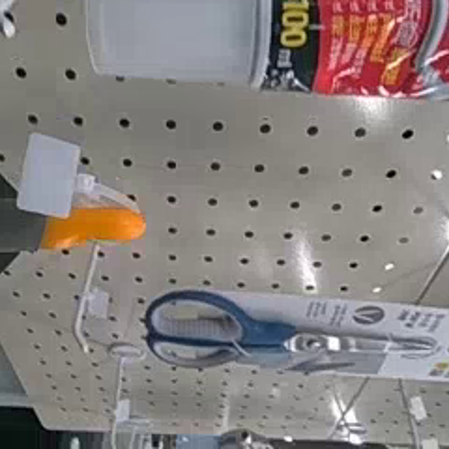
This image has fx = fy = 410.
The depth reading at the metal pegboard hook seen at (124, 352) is 17 inches.
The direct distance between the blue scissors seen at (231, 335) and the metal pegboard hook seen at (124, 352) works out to 8 inches.
